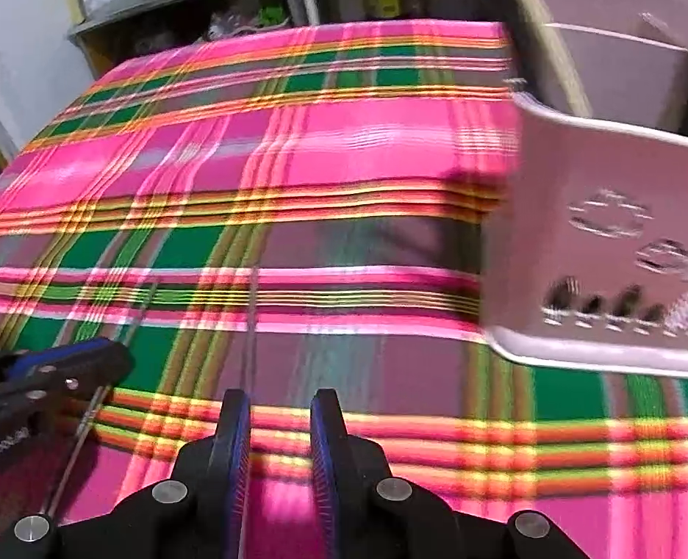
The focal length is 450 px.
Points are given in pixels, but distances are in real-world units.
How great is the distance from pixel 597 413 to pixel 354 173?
19.2 centimetres

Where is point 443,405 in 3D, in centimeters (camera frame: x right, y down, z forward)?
(4.0, 4.9, 17.2)

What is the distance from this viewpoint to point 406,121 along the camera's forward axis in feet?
1.013

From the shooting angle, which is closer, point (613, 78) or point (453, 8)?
point (613, 78)

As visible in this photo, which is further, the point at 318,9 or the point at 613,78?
the point at 318,9

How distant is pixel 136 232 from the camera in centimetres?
27.2

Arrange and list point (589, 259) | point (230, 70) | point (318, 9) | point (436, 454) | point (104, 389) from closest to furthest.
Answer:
point (589, 259)
point (436, 454)
point (104, 389)
point (230, 70)
point (318, 9)

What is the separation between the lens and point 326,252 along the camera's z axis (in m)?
0.235

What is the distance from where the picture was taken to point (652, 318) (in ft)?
0.489

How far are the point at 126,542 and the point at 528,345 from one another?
16.4cm

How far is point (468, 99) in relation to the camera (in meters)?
0.323

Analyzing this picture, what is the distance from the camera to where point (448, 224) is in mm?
237

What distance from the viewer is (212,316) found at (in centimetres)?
21.7

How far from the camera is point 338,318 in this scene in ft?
0.677

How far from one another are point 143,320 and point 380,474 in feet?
0.577

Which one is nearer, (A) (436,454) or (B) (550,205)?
(B) (550,205)

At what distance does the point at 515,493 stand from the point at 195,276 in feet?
0.621

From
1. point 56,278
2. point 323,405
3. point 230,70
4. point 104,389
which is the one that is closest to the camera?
point 323,405

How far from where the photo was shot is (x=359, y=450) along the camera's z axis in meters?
0.097

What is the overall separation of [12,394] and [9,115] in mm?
1292

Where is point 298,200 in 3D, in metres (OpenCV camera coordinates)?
(-0.026, -0.047, 0.266)

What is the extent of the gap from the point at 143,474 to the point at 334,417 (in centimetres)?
11.0

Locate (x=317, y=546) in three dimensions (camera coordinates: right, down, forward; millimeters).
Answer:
(-6, 95, 141)
